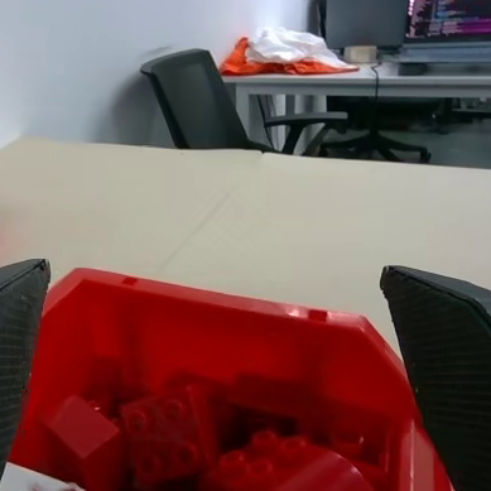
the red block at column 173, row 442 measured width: 0.036 metres
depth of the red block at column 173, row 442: 0.196 metres
